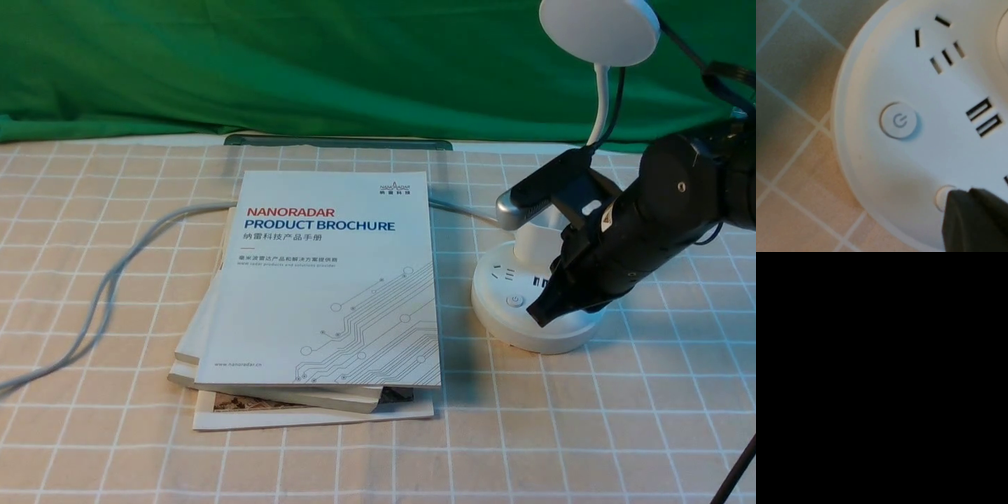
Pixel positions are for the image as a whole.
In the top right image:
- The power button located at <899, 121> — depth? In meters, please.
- It's about 0.132 meters away.
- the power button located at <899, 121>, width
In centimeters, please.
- I'd put it at 1.6 centimeters.
